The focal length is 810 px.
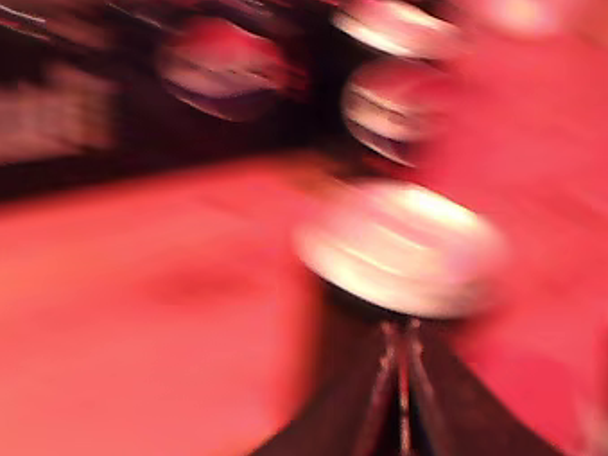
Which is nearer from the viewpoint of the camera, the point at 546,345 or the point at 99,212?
the point at 546,345

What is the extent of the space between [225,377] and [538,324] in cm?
16.5

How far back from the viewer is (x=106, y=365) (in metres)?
0.370

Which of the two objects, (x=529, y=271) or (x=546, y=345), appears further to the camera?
(x=529, y=271)

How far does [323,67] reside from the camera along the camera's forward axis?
549 mm

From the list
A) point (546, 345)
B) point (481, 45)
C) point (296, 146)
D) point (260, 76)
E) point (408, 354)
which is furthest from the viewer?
point (481, 45)

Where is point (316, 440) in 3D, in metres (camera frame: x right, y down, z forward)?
(0.002, 0.024, 0.095)

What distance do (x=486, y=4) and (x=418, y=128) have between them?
0.378 metres

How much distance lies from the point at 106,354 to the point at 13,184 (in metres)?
0.146

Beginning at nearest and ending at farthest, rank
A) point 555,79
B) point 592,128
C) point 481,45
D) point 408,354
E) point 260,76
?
point 408,354 → point 260,76 → point 592,128 → point 555,79 → point 481,45

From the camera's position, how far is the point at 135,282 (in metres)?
0.425

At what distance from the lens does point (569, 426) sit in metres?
0.356

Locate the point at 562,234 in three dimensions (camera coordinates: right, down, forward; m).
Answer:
(0.164, 0.004, 0.504)

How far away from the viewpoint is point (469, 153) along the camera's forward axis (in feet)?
1.975

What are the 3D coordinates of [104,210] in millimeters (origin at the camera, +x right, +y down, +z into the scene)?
(-116, -10, 487)

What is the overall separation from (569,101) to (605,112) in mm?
34

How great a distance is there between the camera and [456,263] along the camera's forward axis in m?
0.244

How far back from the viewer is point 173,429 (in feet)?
1.112

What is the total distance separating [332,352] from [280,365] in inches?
4.91

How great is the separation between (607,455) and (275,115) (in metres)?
0.349

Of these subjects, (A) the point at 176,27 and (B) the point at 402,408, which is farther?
(A) the point at 176,27

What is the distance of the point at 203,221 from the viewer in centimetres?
48.3

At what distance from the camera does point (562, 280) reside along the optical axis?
18.01 inches
